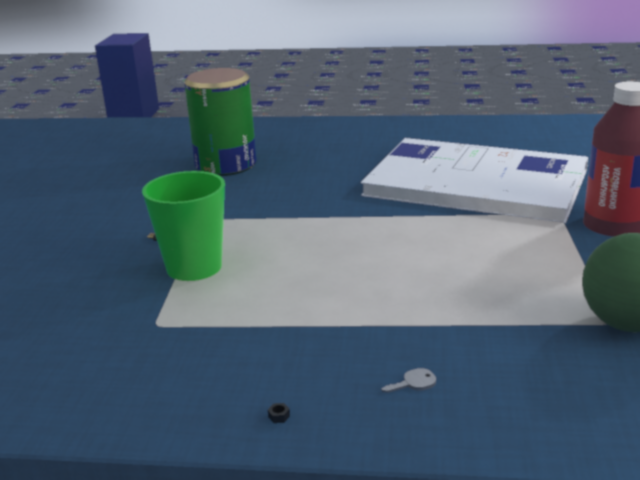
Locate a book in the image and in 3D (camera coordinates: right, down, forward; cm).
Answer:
[479,179], at (16.9, -6.4, 84.4)

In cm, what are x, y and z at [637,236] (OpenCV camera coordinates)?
(23.3, -0.3, 58.5)

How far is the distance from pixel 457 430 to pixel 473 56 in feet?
14.77

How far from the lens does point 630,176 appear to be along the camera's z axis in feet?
2.36

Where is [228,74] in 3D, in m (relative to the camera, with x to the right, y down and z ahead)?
(-0.105, -0.189, 0.911)

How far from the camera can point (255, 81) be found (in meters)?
4.49

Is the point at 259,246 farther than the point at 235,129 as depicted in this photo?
No

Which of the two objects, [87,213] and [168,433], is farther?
[87,213]

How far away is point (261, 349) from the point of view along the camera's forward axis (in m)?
0.61

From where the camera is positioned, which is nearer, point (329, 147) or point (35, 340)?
point (35, 340)

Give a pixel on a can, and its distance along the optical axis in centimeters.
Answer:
(221, 121), 89.5 centimeters

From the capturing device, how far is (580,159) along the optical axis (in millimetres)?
881

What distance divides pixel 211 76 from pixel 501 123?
39.1cm

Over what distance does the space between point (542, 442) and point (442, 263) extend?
0.789 feet

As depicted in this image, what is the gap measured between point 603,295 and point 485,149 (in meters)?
0.37

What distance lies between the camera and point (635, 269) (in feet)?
1.85

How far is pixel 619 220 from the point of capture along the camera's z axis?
739 millimetres

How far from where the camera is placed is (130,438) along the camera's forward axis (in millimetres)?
523

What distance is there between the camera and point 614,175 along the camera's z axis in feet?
2.37
